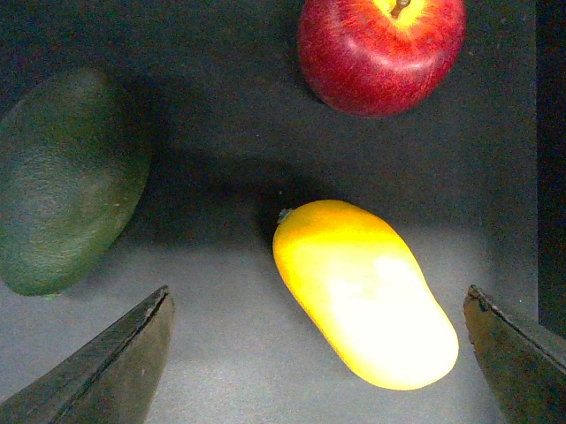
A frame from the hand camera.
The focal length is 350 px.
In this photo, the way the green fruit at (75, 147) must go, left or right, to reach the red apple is right.
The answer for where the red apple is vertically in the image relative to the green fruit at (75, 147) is up.
